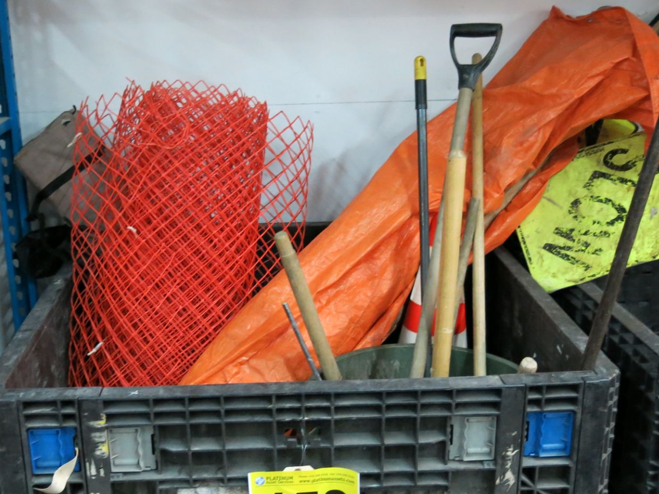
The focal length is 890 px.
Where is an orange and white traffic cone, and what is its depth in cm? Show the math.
Location: (418, 310)
Endpoints: (430, 221), (431, 334)
Span in pixels = √((431 − 430)² + (334 − 221)²) = 113 px
Real span ≈ 27.7 cm
Distance = focal length × real span ÷ span in pixels = 890 × 27.7 ÷ 113 = 218.2 cm
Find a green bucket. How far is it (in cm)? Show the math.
Location: (402, 362)
Endpoints: (338, 362), (516, 366)
Span in pixels = √((516 − 338)² + (366 − 362)²) = 178 px
Real span ≈ 41.0 cm
Distance = focal length × real span ÷ span in pixels = 890 × 41.0 ÷ 178 = 205.0 cm
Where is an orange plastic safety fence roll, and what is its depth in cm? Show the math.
Location: (174, 223)
Endpoints: (102, 385), (233, 90)
Span in pixels = √((233 − 102)² + (385 − 90)²) = 323 px
Real span ≈ 78.0 cm
Distance = focal length × real span ÷ span in pixels = 890 × 78.0 ÷ 323 = 214.9 cm
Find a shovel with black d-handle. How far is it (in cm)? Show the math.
Location: (457, 193)
Endpoints: (438, 374), (475, 24)
Span in pixels = √((475 − 438)² + (374 − 24)²) = 352 px
Real span ≈ 72.2 cm
Distance = focal length × real span ÷ span in pixels = 890 × 72.2 ÷ 352 = 182.6 cm
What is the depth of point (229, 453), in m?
1.679
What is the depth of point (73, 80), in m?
2.498
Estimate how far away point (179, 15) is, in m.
2.455
